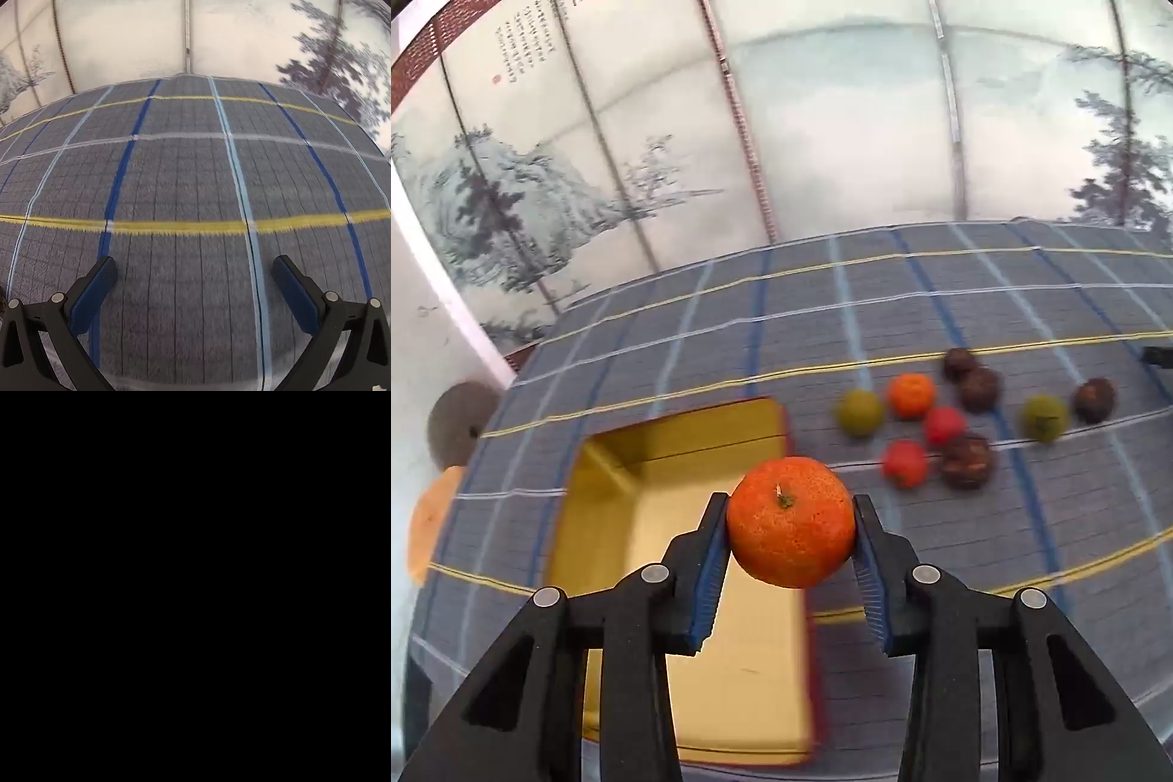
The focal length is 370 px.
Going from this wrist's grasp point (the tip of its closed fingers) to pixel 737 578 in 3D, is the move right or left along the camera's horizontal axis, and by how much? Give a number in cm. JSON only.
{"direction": "left", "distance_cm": 3.2}

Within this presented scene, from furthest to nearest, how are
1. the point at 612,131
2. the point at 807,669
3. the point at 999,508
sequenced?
the point at 612,131 → the point at 999,508 → the point at 807,669

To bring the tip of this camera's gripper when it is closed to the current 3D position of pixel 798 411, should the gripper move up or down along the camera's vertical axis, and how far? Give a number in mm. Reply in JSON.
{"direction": "up", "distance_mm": 24}

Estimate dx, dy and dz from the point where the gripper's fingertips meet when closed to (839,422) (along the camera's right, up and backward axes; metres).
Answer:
(0.041, 0.017, -0.141)

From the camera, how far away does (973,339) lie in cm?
32.5

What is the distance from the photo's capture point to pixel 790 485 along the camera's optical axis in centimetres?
10.2

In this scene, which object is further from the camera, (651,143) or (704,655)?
(651,143)

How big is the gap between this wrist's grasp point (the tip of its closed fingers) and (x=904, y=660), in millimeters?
128

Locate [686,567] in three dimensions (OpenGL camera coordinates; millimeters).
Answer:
(-23, -43, -80)

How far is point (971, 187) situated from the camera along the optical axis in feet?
2.41

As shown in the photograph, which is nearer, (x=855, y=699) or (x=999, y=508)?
(x=855, y=699)

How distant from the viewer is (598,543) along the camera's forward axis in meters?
0.26

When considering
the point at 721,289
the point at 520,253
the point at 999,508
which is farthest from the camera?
the point at 520,253

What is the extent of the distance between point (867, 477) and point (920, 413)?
6.5cm

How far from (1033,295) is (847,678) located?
1.409ft

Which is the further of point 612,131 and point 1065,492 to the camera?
point 612,131

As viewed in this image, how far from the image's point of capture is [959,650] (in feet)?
0.16

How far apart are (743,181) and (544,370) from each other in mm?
638

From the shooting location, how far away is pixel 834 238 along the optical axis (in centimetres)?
56.3

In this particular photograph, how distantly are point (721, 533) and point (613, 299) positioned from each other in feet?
2.05

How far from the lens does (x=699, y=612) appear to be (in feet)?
0.23

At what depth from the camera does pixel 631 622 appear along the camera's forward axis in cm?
5.7

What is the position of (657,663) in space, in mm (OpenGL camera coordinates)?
(-23, -49, -51)

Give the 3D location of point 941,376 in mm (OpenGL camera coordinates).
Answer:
(139, 14, -302)

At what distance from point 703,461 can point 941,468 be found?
185 mm

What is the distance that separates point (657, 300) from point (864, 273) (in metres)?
0.32

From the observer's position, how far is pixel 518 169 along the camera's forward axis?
2.746ft
